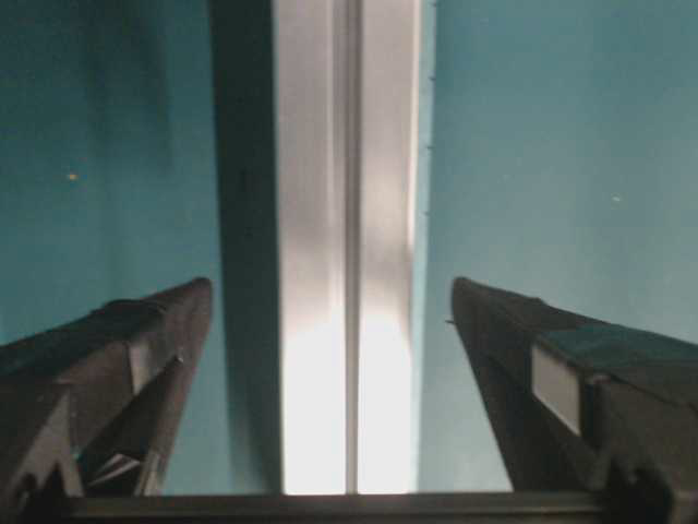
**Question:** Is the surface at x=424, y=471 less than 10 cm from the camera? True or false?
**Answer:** False

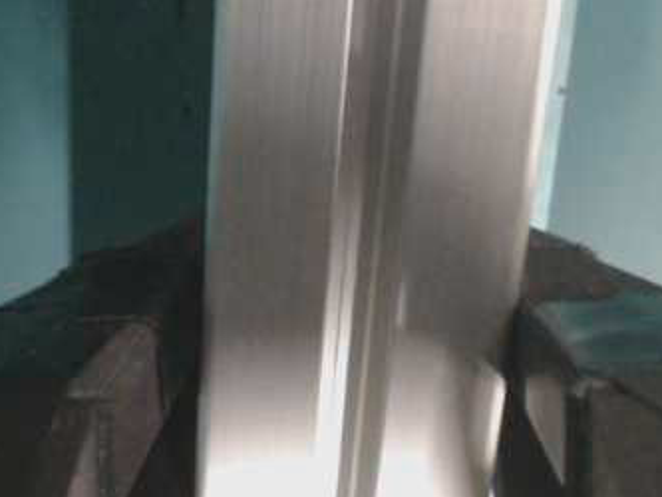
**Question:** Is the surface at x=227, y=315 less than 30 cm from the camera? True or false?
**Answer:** True

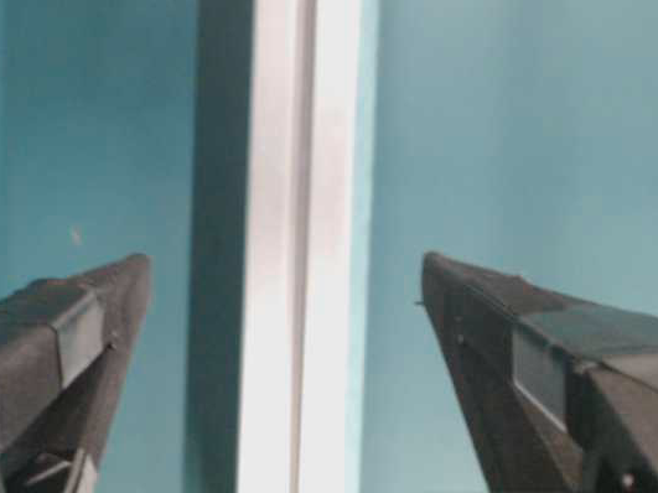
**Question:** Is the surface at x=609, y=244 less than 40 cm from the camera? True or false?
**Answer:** True

